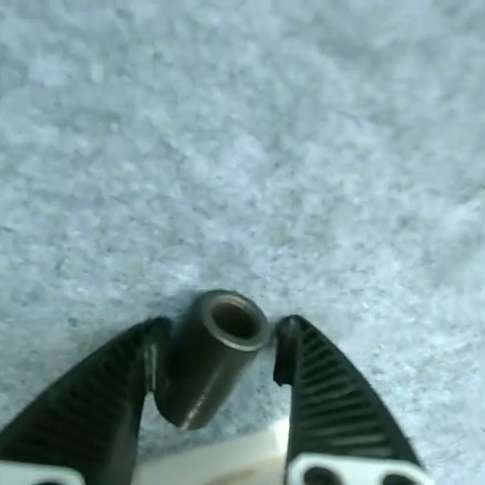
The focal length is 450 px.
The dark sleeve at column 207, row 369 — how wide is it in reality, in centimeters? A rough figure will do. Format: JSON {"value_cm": 2}
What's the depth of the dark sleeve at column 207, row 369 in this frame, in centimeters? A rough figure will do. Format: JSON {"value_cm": 10}
